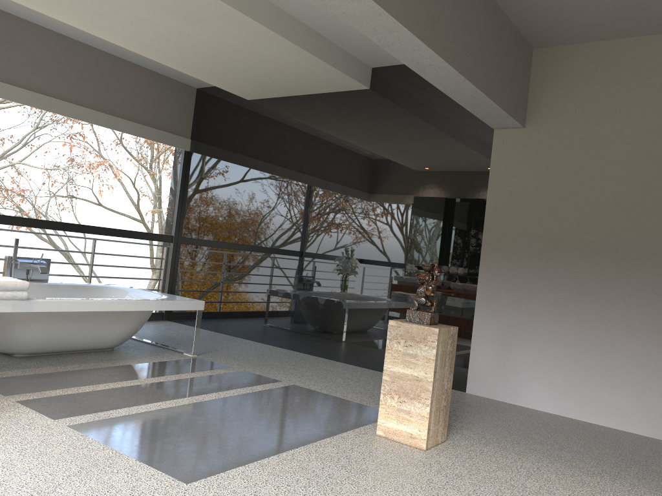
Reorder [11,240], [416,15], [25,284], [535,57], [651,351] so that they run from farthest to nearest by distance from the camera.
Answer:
1. [11,240]
2. [535,57]
3. [651,351]
4. [25,284]
5. [416,15]

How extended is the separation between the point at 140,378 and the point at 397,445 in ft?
6.51

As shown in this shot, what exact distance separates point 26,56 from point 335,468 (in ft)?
16.6

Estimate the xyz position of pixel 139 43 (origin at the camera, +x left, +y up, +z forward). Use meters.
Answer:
(1.75, 1.82, 5.26)

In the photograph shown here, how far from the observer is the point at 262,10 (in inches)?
177

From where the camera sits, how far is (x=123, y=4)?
441cm

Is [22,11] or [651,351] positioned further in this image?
[22,11]

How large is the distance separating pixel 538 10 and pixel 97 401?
159 inches

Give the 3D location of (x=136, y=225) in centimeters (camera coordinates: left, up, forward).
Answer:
(294, 25, 865)

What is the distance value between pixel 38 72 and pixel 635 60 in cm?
544

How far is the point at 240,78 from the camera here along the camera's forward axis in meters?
5.99

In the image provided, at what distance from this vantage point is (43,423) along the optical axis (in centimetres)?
298

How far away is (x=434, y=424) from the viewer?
10.9ft

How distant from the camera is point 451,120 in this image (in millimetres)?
5277

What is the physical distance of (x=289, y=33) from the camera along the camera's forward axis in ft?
15.7

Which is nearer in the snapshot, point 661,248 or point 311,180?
point 661,248

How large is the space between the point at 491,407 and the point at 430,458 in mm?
1554

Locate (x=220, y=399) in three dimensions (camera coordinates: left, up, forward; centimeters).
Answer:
(74, -105, 384)

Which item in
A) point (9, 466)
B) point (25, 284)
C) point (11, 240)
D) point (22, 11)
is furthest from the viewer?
point (11, 240)

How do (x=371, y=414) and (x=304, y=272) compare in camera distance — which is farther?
(x=304, y=272)

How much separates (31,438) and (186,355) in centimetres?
245

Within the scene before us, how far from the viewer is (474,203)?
5078 mm

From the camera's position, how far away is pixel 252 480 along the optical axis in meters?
2.56
